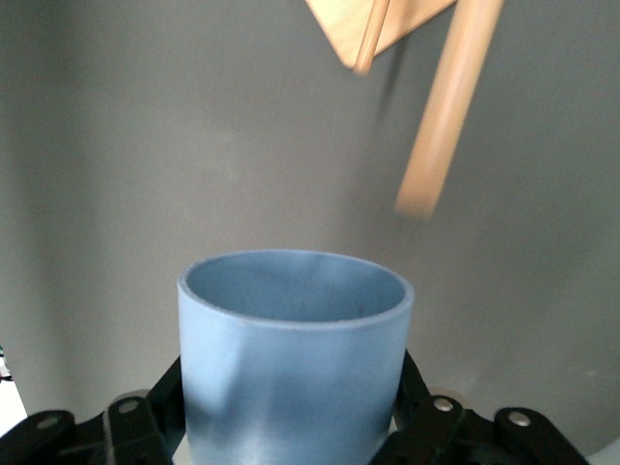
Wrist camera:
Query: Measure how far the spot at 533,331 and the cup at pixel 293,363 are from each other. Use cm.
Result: 62.3 cm.
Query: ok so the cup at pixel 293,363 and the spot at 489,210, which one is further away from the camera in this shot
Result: The spot at 489,210.
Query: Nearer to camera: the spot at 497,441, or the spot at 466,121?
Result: The spot at 497,441.
